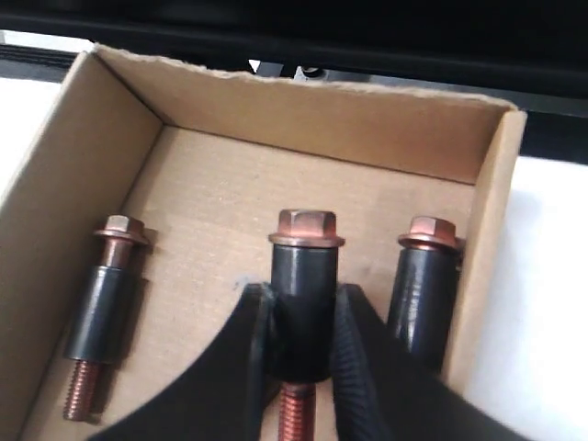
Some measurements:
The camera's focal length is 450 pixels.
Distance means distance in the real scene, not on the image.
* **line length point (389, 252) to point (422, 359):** 0.041m
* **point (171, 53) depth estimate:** 0.243m
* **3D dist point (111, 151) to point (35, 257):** 0.048m
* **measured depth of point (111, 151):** 0.179m
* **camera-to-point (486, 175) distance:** 0.128m
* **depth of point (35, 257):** 0.159m
